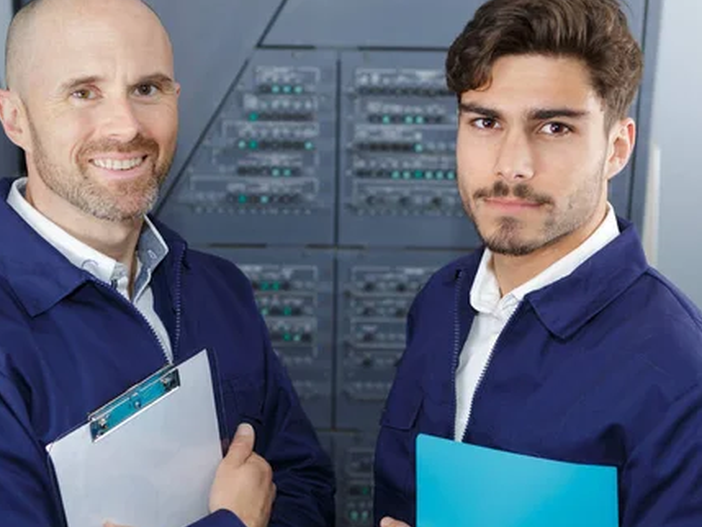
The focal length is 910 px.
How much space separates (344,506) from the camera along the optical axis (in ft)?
8.08

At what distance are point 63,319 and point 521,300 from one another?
65 cm

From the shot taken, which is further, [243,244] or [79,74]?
[243,244]

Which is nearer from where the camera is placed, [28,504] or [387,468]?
[28,504]

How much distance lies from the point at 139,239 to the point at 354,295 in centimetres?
95

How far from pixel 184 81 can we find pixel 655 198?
1.19 metres

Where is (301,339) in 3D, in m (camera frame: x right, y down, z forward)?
(-0.13, 0.20, 2.38)

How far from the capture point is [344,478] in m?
2.44

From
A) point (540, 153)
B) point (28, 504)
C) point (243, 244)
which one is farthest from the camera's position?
point (243, 244)

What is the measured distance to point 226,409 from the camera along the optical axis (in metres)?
1.46

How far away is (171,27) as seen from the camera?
2185 mm

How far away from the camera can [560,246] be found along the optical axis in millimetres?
1359

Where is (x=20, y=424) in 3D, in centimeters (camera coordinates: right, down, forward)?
(-42, 20, 115)

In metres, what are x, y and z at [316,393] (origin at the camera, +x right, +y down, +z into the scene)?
(-0.09, 0.34, 2.40)

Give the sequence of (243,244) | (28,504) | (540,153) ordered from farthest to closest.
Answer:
1. (243,244)
2. (540,153)
3. (28,504)

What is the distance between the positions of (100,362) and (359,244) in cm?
116

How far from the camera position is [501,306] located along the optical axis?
140 centimetres

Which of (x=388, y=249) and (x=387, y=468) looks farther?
(x=388, y=249)

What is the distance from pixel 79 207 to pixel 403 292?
1172mm

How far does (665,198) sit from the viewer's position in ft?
8.13

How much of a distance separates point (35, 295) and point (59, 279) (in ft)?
0.13

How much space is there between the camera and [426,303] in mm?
1564

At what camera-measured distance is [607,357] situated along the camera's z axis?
48.0 inches
